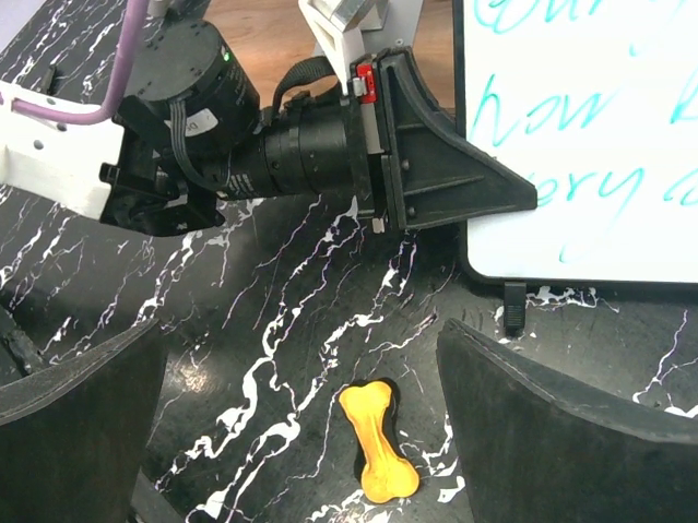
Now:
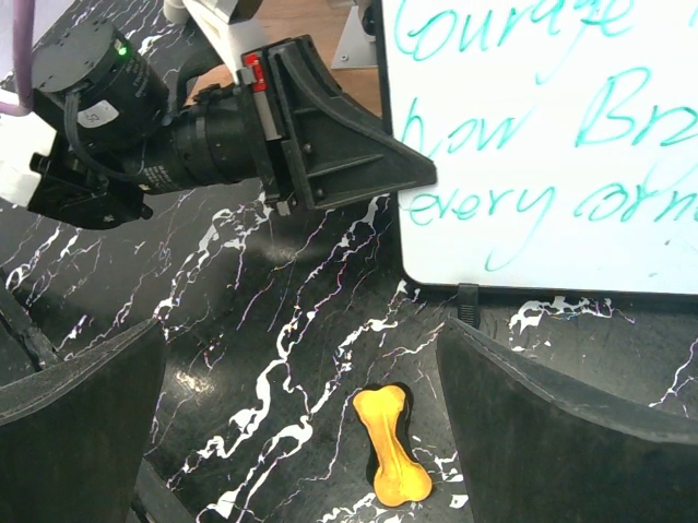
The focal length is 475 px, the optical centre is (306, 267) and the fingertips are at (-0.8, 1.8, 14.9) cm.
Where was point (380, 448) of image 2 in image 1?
[366, 445]
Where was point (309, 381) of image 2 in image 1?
[296, 378]
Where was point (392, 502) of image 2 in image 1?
[380, 499]
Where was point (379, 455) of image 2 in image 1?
[366, 453]
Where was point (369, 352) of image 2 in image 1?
[355, 347]
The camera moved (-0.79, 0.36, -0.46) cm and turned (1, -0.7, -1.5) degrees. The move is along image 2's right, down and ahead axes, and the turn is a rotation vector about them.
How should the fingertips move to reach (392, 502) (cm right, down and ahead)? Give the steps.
In image 1: (380, 499)
Lens distortion: small
Corrected for the turn = (380, 499) rotated by (-1, 0.7, 1.5) degrees = (380, 512)
Disparity in x = 380 - 392 = -12 px
Pixels from centre = 380 - 306 = 74 px
Depth = (focal length * move right - pixels from centre * move ahead) / disparity = (475 * (-0.79) - 74 * (-0.46)) / (-12) = (-375.25 - (-34.04)) / (-12) = -341.21 / (-12) = 28.4 cm
Right of the camera ≈ 5.2 cm
Down from the camera ≈ 14.2 cm
Offset = (right, down, depth) - fingertips = (5.2, 14.2, 28.4) - (-0.8, 1.8, 14.9) = (6.0, 12.4, 13.5) cm
If I closed now, would that point be between the fingertips? no
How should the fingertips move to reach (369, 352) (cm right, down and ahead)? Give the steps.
In image 1: (355, 347)
Lens distortion: small
Corrected for the turn = (355, 347) rotated by (-1, 0.7, 1.5) degrees = (359, 357)
Disparity in x = 359 - 369 = -10 px
Pixels from centre = 359 - 306 = 53 px
Depth = (focal length * move right - pixels from centre * move ahead) / disparity = (475 * (-0.79) - 53 * (-0.46)) / (-10) = (-375.25 - (-24.38)) / (-10) = -350.87 / (-10) = 35.1 cm
Right of the camera = (x - centre x) * depth / focal length = (369 - 306) * 35.1 / 475 = 4.7 cm
Down from the camera = (y - centre y) * depth / focal length = (352 - 267) * 35.1 / 475 = 6.3 cm
Offset = (right, down, depth) - fingertips = (4.7, 6.3, 35.1) - (-0.8, 1.8, 14.9) = (5.5, 4.5, 20.2) cm
If I closed now, would that point be between the fingertips? no
